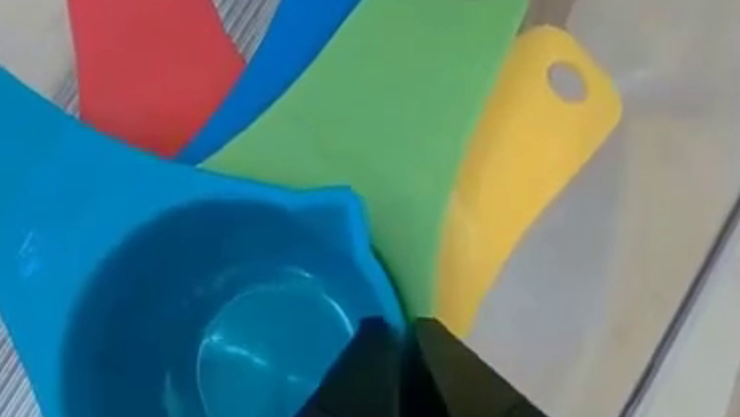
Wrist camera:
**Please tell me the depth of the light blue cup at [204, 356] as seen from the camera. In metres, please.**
Depth: 0.127 metres.

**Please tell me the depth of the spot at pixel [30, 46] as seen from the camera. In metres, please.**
Depth: 0.186 metres.

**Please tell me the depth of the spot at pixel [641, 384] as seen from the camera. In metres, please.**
Depth: 0.205 metres.

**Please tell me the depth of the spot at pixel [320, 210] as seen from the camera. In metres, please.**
Depth: 0.116 metres.

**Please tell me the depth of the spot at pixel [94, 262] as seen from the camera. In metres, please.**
Depth: 0.117 metres.

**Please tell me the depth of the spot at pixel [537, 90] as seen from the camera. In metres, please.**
Depth: 0.144 metres.

